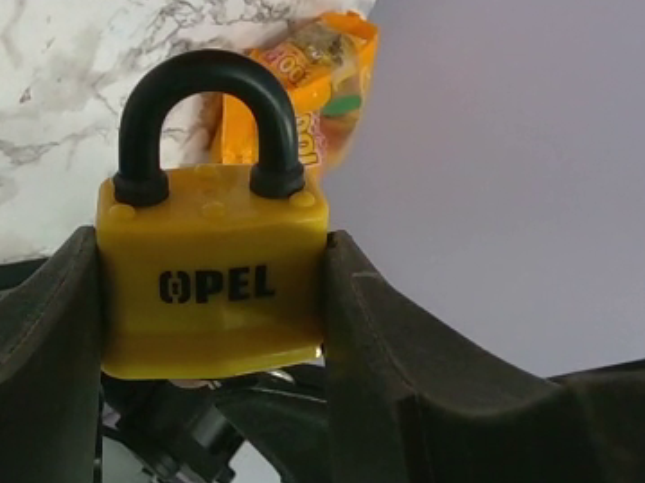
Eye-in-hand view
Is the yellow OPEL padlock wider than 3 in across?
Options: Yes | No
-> No
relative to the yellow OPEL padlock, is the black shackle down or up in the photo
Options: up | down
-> up
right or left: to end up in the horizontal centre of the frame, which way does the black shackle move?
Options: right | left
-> right
